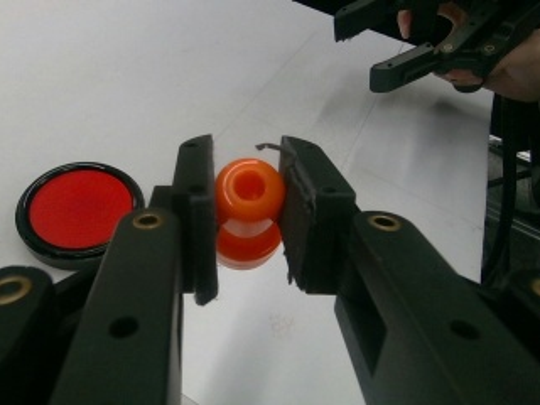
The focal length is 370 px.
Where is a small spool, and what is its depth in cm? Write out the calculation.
Pixel: (248, 181)
Opposite edges: (249, 159), (249, 269)
Size in the image = 269 - 159 = 110 px
Real size ≈ 3.3 cm
Depth = focal length · real size / size in the image = 370 · 3.3 / 110 = 11.1 cm
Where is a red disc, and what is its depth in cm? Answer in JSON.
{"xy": [80, 205], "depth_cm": 20.6}
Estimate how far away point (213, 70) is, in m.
0.332
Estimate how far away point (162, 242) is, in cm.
7.1
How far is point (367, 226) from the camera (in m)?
0.076
